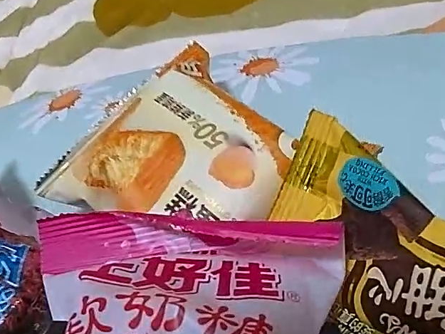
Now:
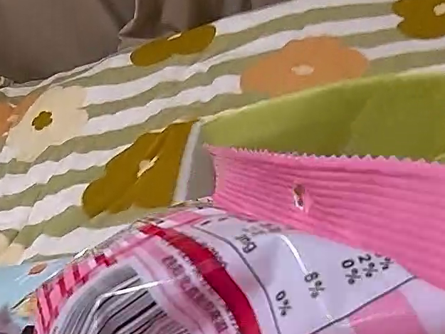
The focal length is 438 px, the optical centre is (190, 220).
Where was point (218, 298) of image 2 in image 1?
moved
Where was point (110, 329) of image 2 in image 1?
moved
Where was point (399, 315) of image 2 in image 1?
out of view
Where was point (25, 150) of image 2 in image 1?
out of view
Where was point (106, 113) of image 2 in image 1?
out of view
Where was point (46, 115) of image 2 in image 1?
out of view
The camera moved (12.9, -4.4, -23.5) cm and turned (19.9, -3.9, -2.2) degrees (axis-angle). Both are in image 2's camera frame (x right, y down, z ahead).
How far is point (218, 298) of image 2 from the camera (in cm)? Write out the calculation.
Match in image 1: it moved, so can't triangulate
Estimated depth ≈ 7.8 cm
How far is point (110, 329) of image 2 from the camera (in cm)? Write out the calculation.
Match in image 1: it moved, so can't triangulate
Estimated depth ≈ 8.0 cm
